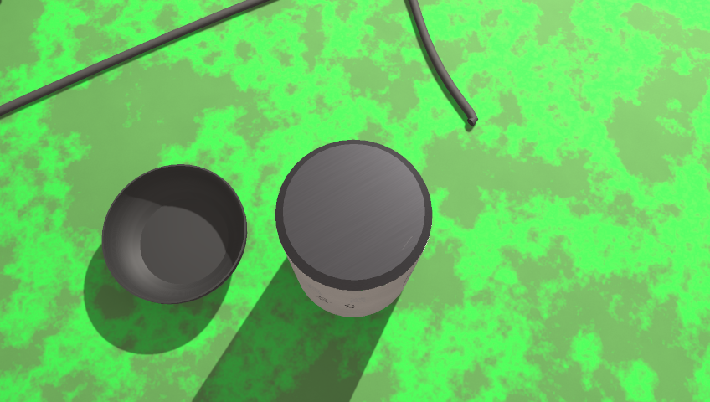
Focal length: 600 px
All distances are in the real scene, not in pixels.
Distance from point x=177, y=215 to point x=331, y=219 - 0.149 m
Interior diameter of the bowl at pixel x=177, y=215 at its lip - 0.084 m
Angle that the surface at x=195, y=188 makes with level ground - 41°
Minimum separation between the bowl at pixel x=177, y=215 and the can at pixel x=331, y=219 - 0.028 m
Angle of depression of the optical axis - 72°
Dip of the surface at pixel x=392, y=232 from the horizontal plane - 0°
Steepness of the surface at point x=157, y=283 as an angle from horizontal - 34°
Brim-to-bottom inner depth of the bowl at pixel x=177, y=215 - 0.023 m
